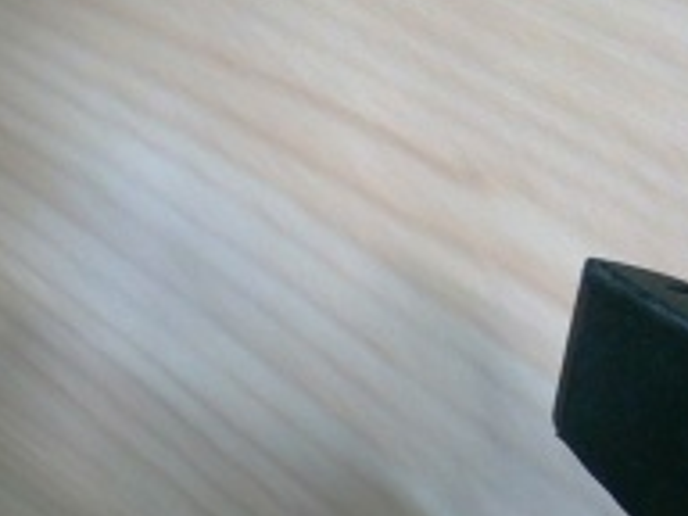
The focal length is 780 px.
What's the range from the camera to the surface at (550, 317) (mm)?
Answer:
148 mm
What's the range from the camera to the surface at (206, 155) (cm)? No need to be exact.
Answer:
15 cm
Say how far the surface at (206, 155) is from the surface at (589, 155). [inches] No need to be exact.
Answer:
3 in
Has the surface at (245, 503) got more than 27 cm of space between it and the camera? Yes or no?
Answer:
no
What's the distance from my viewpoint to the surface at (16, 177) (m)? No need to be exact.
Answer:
0.14 m
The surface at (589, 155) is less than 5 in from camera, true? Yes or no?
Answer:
no
